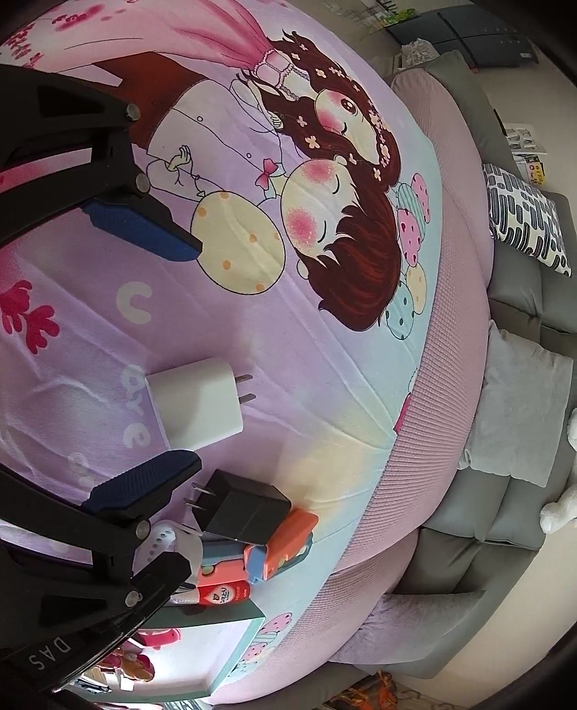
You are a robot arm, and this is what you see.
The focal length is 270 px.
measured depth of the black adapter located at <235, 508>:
6 in
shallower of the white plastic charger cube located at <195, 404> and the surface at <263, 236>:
the white plastic charger cube located at <195, 404>
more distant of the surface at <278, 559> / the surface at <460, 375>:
the surface at <460, 375>
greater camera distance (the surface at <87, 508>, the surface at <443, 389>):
the surface at <443, 389>
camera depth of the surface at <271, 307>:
7 in
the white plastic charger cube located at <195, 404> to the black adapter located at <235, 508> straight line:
3 in
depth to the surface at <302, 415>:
8 in
